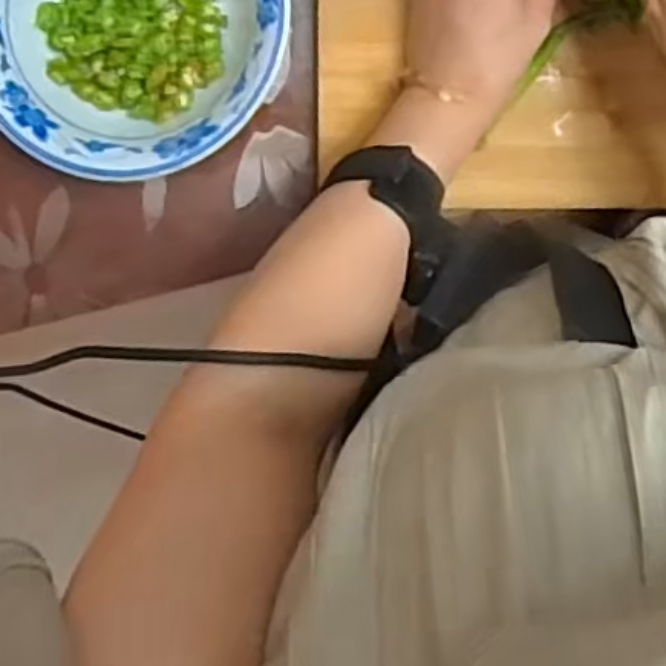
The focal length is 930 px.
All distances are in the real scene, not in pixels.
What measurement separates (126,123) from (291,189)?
4.24 inches

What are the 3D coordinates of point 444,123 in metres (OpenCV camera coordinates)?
(0.059, -0.112, 0.484)

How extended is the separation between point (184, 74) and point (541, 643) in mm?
412

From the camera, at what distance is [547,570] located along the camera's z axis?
0.200m

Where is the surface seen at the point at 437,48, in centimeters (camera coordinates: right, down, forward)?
(5.7, -15.5, 49.0)

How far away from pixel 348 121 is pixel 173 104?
102 mm

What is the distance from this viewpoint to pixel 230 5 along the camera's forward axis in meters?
0.514

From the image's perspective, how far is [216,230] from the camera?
56.5 centimetres

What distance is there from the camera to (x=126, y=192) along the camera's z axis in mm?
562

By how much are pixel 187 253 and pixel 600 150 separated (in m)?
0.256

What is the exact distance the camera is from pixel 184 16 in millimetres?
519

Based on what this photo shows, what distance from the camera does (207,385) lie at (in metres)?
0.378

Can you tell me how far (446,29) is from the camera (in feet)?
1.577

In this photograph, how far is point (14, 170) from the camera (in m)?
0.565

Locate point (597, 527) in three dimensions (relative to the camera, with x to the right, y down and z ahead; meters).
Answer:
(0.056, 0.040, 0.206)

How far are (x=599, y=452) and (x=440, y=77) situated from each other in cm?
31.3

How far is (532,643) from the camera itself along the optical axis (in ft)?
0.622

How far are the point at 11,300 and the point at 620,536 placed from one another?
464 mm
